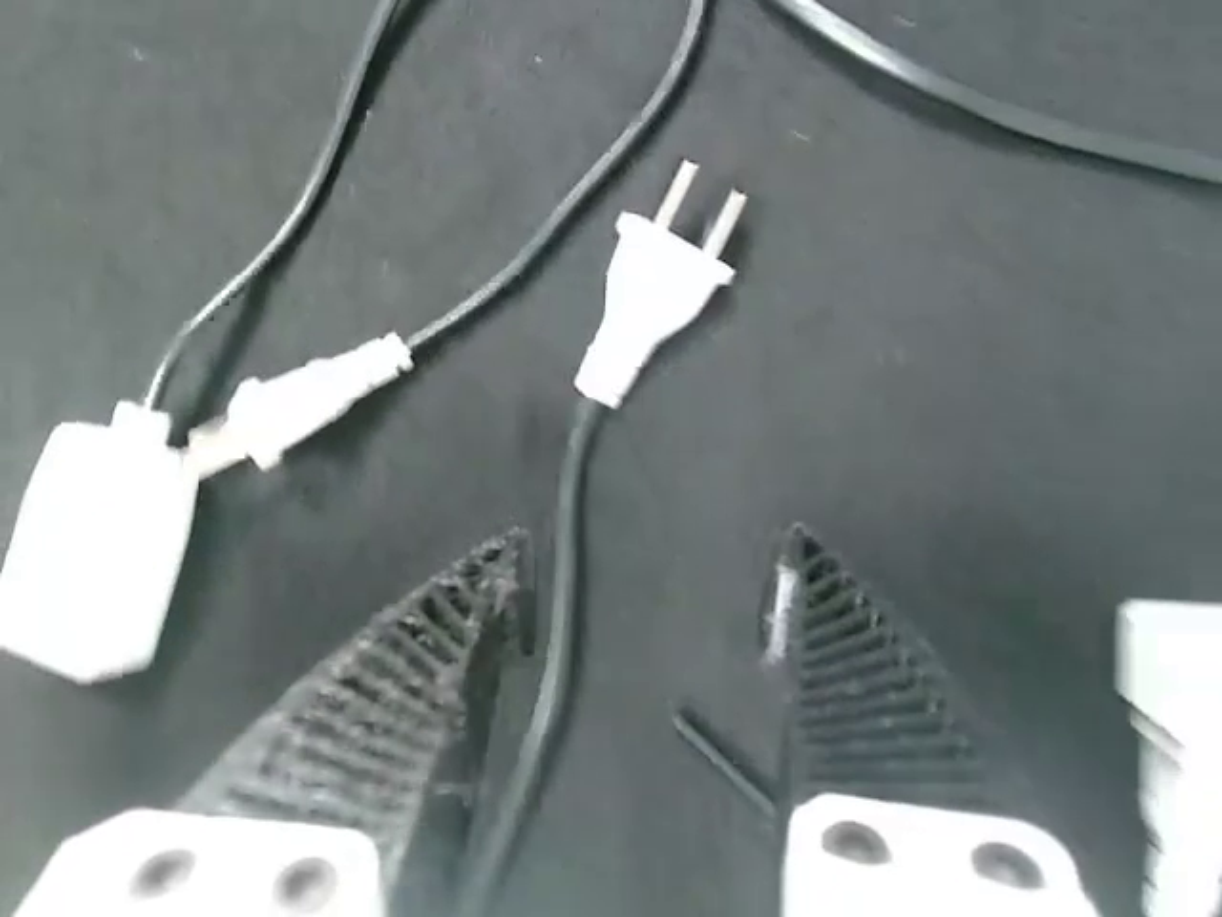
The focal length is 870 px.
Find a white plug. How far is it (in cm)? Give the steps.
Location: (663, 277)
Edge pixels: (615, 252), (691, 319)
Size in the image = √((691 - 615)² + (319 - 252)²) = 101 px
Physical size ≈ 2.3 cm
Depth = focal length · physical size / size in the image = 870 · 2.3 / 101 = 19.8 cm
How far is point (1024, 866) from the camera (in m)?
0.074
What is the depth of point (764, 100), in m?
0.193
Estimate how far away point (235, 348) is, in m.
0.203
